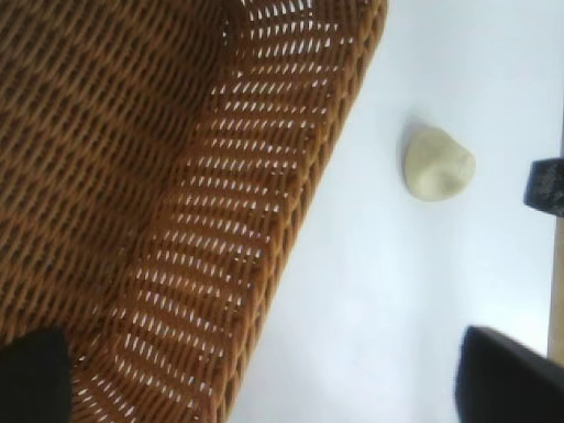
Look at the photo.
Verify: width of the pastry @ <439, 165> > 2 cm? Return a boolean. True
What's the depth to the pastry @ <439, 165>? Approximately 434 mm.
